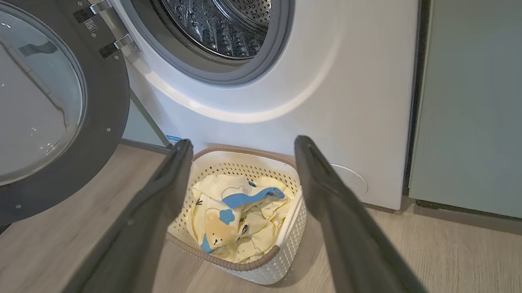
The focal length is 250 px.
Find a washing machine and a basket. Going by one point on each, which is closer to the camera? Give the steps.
Washing machine: pixel (316, 37), depth ≈ 32.0 cm
Basket: pixel (223, 160), depth ≈ 59.6 cm
Comparison: 32.0 < 59.6
Answer: washing machine
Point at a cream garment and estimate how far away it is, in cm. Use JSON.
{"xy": [239, 210], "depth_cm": 45.6}
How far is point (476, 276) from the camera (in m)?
0.372
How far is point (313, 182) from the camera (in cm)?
8.5
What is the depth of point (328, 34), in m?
0.306
